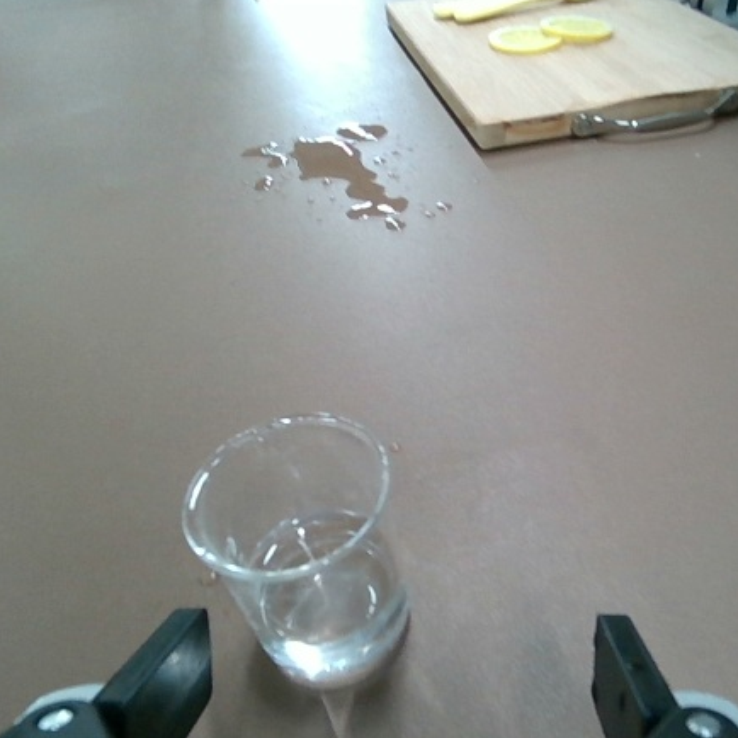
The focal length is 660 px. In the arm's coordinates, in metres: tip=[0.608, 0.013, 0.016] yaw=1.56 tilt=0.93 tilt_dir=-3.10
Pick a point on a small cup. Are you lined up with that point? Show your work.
Small cup: pixel (283, 510)
Going straight down, the gripper lands at: (419, 668)
Error right in the picture ≈ -0.043 m
Error up in the picture ≈ 0.047 m
Picture right, in the arm's axes = (cos(yaw), sin(yaw)) = (cos(1.56), sin(1.56)) = (0.011, 1.000)
Picture up, in the arm's axes = (-sin(yaw), cos(yaw)) = (-1.000, 0.011)
Move = error right × picture right + error up × picture up = -0.043 × (0.011, 1.000) + 0.047 × (-1.000, 0.011) = (-0.047, -0.042) m
Goal = tip + move = (0.608, 0.013) + (-0.047, -0.042) = (0.561, -0.029) m
Length of the move = √((-0.047)² + (-0.042)²) = 0.063 m
Lined up (within 0.02 m)? 0.063 ≥ 0.02, so no
